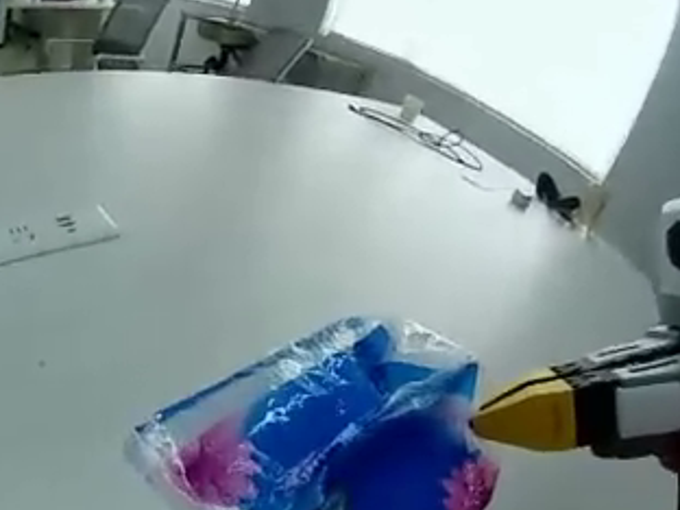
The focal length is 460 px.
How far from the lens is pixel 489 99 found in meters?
2.208

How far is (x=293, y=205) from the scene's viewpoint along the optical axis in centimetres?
51.5

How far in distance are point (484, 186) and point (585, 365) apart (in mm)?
975

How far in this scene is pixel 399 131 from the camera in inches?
48.57

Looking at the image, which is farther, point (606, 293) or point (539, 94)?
point (539, 94)

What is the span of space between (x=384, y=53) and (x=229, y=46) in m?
0.939

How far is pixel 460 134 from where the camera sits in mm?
2285

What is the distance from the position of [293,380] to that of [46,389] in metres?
0.145

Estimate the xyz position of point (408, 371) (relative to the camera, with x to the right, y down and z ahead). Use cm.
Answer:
(3.0, 4.8, 19.1)

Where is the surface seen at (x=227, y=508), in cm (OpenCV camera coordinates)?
(-3.0, 7.1, 11.2)

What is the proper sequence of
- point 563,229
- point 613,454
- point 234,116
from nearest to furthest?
point 613,454 → point 234,116 → point 563,229

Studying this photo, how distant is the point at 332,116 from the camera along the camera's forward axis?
104.5 cm

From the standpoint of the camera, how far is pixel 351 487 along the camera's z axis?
0.460ft

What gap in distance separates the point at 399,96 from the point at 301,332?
2.313 m

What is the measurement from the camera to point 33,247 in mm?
289

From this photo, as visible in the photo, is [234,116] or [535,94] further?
[535,94]

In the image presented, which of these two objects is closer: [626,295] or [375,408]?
[375,408]

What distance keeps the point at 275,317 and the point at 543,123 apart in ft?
7.115

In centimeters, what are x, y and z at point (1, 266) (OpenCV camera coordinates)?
(-23.3, -0.2, 25.9)

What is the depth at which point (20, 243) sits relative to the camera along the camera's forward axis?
0.287 m

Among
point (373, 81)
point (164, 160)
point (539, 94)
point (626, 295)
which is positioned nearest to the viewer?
point (164, 160)

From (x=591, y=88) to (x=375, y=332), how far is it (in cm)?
225.5

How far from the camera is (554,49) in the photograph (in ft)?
6.385
